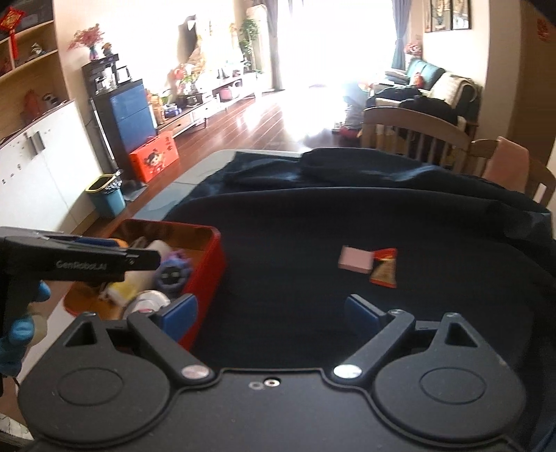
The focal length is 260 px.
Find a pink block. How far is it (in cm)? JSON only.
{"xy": [354, 259], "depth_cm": 34.4}
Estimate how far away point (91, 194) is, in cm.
160.3
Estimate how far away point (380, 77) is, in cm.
302.5
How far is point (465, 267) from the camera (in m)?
0.307
